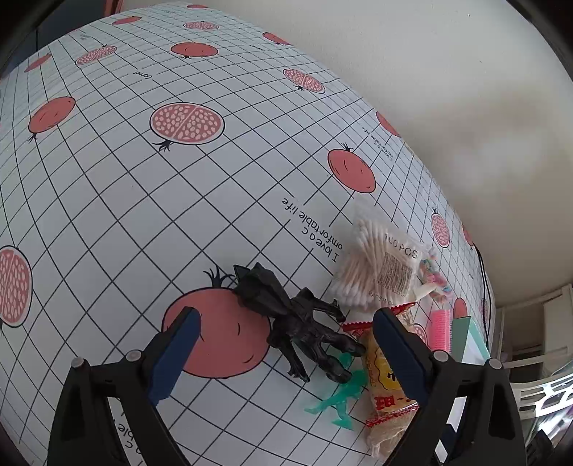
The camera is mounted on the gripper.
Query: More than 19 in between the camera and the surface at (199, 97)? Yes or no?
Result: no
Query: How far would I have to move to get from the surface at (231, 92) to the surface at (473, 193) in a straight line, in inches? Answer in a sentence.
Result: The segment joining the surface at (231, 92) and the surface at (473, 193) has a length of 20.3 in.
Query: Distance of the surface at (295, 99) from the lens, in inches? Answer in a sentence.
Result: The photo places the surface at (295, 99) at a depth of 10.0 in.
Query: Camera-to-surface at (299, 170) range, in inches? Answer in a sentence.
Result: The estimated depth of the surface at (299, 170) from the camera is 8.1 in.
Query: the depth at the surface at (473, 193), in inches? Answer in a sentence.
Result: As far as I can tell, the surface at (473, 193) is 14.7 in from the camera.
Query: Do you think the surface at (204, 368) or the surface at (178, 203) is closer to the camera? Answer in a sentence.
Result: Between the surface at (204, 368) and the surface at (178, 203), the one that comes first in depth is the surface at (204, 368).
